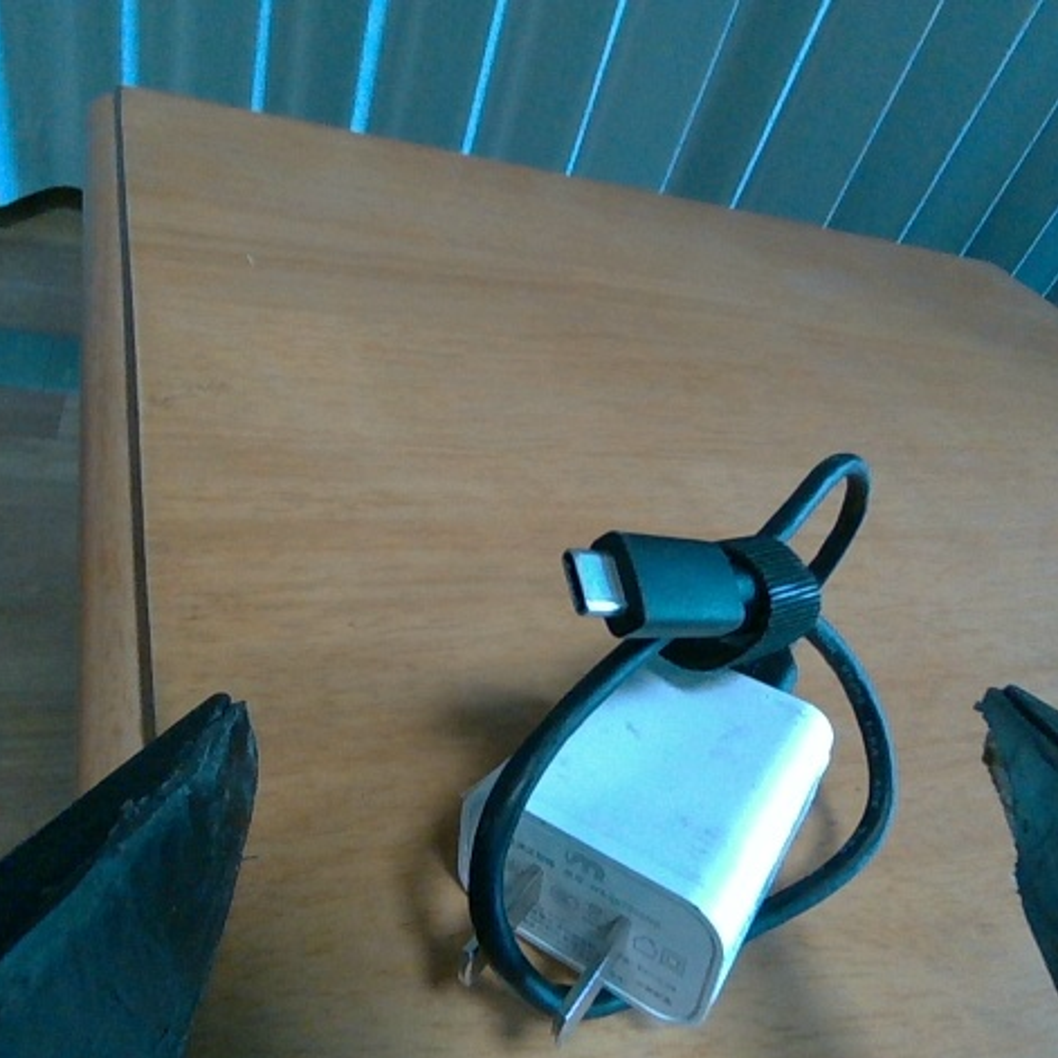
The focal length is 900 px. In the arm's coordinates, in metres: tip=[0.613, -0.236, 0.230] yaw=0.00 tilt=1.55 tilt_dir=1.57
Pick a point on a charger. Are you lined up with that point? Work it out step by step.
Charger: at (654, 843)
Going straight down, the gripper lands at: (505, 946)
Error right in the picture ≈ 0.016 m
Error up in the picture ≈ 0.005 m
Picture right, in the arm's axes = (cos(yaw), sin(yaw)) = (cos(0.00), sin(0.00)) = (1.000, 0.000)
Picture up, in the arm's axes = (-sin(yaw), cos(yaw)) = (0.000, 1.000)
Move = error right × picture right + error up × picture up = 0.016 × (1.000, 0.000) + 0.005 × (0.000, 1.000) = (0.016, 0.005) m
New position = tip + move = (0.613, -0.236) + (0.016, 0.005) = (0.629, -0.231) m
Distance to move = √(0.016² + 0.005²) = 0.017 m
Lined up (within 0.02 m)? 0.017 < 0.02, so yes
